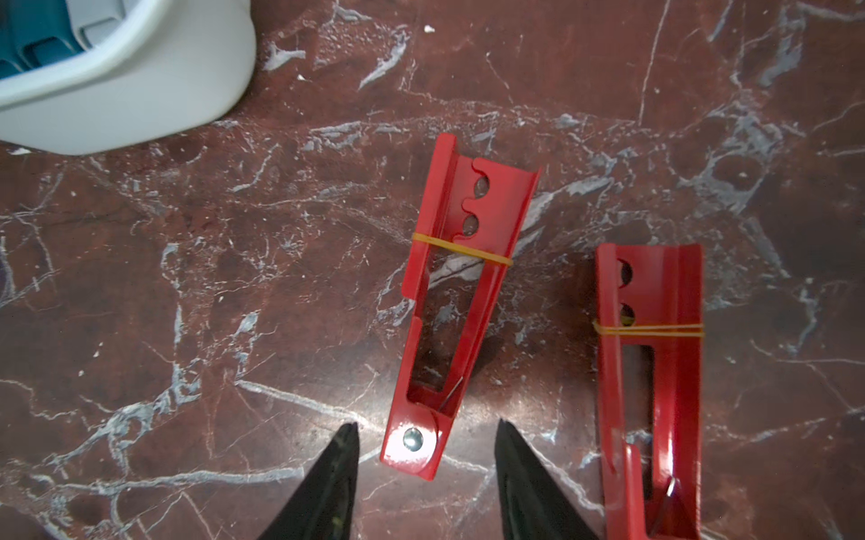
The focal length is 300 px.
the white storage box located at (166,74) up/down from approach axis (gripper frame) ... 9.8 centimetres up
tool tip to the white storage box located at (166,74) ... 16.4 centimetres
